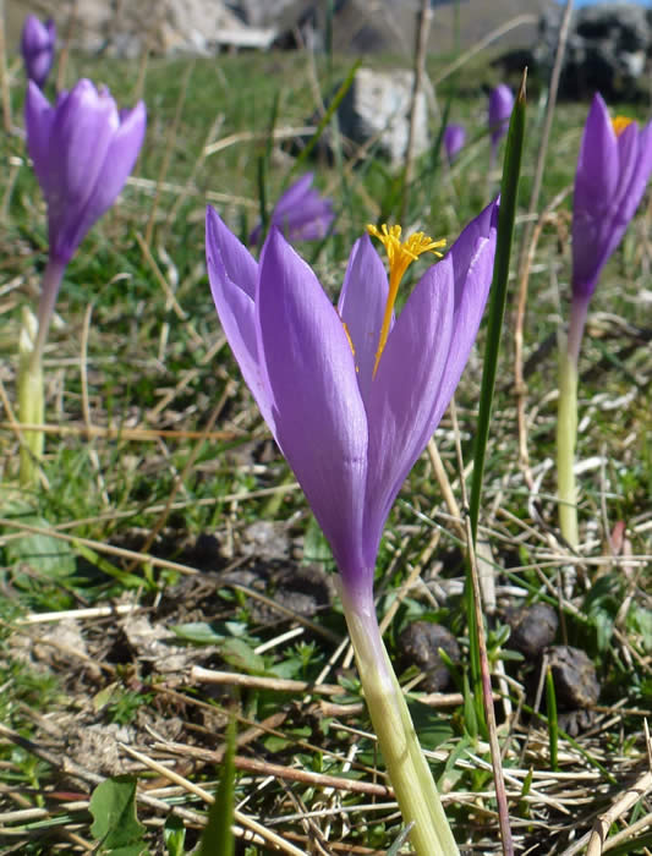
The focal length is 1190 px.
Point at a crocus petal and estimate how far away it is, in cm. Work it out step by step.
Pixel: (314, 398)
Edges: (275, 229), (359, 583)
Size in pixels = √((359 - 275)² + (583 - 229)²) = 364 px
Actual size ≈ 4.7 cm
Distance = focal length · actual size / size in pixels = 1190 · 4.7 / 364 = 15.4 cm
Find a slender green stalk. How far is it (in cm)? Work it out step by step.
Pixel: (494, 346)
Edges: (480, 723), (524, 72)
Size in pixels = √((524 - 480)² + (723 - 72)²) = 652 px
Actual size ≈ 8.7 cm
Distance = focal length · actual size / size in pixels = 1190 · 8.7 / 652 = 15.9 cm
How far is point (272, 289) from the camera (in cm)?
15.0
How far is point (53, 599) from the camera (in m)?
0.237
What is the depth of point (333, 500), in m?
0.159
